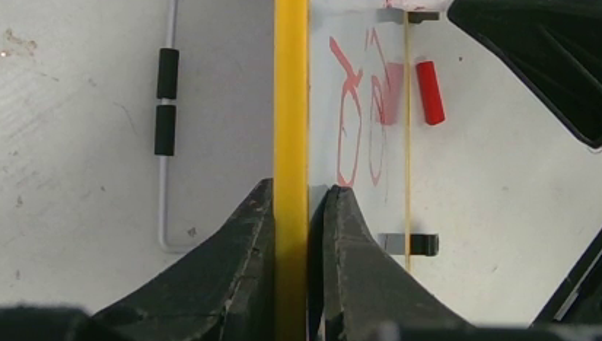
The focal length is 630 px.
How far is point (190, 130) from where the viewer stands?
34.1 cm

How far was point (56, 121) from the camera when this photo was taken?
0.309 meters

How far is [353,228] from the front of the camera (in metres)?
0.112

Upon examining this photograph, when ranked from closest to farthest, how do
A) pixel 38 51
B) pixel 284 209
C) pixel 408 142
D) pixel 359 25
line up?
1. pixel 284 209
2. pixel 359 25
3. pixel 38 51
4. pixel 408 142

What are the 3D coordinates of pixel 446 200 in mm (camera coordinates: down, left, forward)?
(20, -99, 427)

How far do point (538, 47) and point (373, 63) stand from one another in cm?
6.9

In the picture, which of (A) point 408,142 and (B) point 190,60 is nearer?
(B) point 190,60

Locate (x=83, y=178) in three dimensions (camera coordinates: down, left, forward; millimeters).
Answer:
(3, 107, 315)

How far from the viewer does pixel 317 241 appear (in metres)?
0.121

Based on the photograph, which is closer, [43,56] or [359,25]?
[359,25]

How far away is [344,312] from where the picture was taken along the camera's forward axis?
76 mm

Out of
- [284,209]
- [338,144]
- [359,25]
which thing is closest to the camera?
[284,209]

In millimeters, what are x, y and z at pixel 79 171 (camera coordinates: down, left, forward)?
(0, 108, 314)

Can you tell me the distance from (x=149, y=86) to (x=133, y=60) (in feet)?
0.051

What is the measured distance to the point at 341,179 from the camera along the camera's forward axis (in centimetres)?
15.5

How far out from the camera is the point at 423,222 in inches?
16.46

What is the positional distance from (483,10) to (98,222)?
0.208m

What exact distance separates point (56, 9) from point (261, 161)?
0.133 m

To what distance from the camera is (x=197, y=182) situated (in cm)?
34.3

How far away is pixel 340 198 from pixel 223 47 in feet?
0.784

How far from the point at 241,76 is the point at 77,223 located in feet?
0.381

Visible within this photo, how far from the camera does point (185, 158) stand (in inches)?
13.38
